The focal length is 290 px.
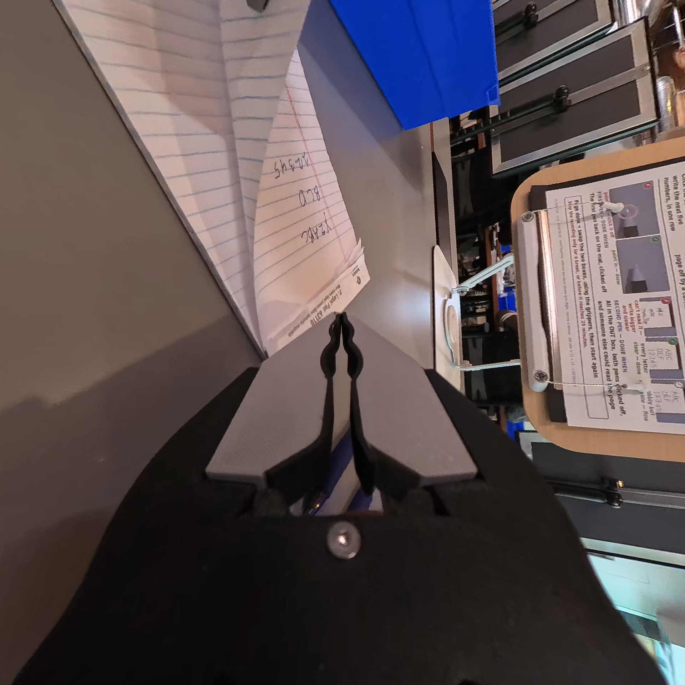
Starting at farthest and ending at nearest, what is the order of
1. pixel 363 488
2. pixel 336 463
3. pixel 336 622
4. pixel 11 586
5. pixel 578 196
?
1. pixel 578 196
2. pixel 363 488
3. pixel 336 463
4. pixel 11 586
5. pixel 336 622

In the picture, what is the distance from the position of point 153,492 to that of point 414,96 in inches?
15.46

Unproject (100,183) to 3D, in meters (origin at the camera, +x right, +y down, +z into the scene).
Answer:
(-0.074, -0.049, 0.088)

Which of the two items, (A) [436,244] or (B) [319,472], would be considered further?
(A) [436,244]

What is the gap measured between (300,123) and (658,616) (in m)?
7.465

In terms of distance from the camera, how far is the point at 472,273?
2.706 meters

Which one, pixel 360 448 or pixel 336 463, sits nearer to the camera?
pixel 360 448

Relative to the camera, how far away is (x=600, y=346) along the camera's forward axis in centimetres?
30.7

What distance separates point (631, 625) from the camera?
14.501 feet

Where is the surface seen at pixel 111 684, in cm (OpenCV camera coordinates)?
(-2.9, 4.3, 3.6)

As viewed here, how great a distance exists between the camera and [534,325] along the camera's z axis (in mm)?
319

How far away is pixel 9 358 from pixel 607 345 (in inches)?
17.00

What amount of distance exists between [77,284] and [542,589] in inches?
4.90

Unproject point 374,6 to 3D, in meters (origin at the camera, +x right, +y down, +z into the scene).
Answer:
(0.024, -0.252, 0.216)

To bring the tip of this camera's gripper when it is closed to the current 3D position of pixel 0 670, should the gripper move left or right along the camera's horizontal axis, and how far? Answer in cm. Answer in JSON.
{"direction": "left", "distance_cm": 7.7}

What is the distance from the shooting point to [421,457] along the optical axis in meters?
0.068

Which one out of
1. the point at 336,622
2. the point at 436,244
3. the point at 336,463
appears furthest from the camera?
the point at 436,244

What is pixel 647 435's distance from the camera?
0.282 m

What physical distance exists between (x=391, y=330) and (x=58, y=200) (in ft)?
0.778

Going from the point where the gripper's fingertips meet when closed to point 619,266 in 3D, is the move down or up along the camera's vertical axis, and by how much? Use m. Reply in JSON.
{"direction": "up", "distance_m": 0.068}

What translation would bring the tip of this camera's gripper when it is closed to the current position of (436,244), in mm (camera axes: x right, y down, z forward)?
(146, -137, 295)

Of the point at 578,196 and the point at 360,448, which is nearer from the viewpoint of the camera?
the point at 360,448

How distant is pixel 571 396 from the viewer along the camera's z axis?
0.308 metres

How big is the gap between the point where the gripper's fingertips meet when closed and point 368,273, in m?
0.099

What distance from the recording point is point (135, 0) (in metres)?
0.098

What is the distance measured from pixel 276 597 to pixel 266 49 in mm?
157

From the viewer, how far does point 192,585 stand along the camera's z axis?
44 mm
